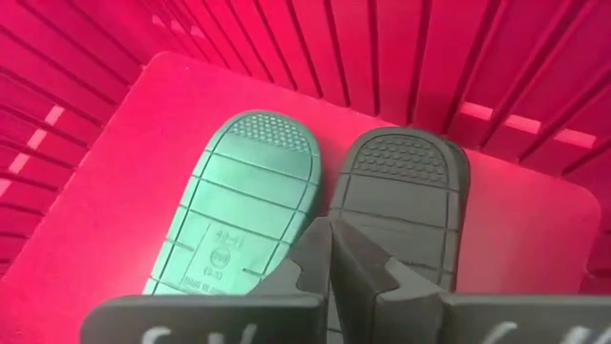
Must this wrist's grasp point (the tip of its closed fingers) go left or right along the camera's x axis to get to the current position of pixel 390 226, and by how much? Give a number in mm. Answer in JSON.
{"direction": "right", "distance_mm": 42}

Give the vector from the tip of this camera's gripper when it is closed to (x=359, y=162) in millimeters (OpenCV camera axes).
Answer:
(26, -26, 93)

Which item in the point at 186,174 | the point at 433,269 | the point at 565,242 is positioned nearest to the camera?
the point at 433,269

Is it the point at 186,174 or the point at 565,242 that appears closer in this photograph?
the point at 565,242

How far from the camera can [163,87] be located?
1.304ft

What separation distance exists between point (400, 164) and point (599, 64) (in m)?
0.108

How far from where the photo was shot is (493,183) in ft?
0.871

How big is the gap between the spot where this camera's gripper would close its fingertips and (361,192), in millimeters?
90

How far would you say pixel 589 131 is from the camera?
198 mm

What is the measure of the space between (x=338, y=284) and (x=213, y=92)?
336 millimetres

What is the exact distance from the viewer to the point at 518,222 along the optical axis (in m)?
0.251

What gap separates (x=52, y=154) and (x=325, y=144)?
0.318 m

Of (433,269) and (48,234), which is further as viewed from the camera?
(48,234)

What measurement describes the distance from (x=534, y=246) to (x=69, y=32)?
0.489 m

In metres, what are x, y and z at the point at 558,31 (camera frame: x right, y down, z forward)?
(0.124, -0.069, 0.148)

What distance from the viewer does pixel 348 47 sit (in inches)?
9.18

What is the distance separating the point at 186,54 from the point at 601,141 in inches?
16.62

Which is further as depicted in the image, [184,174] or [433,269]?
[184,174]

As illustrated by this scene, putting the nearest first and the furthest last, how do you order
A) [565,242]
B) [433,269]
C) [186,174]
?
1. [433,269]
2. [565,242]
3. [186,174]

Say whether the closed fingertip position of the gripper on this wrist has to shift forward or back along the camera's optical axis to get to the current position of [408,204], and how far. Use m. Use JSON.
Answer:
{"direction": "forward", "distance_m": 0.077}

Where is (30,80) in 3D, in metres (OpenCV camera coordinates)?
(-0.282, -0.096, 0.315)

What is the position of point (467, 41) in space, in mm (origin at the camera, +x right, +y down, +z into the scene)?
(95, -77, 177)

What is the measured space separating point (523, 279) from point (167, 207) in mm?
339

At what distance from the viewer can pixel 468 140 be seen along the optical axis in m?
0.269

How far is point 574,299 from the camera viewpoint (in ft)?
0.115

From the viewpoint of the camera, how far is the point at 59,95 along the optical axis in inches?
13.47

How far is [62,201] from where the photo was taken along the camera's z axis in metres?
0.379
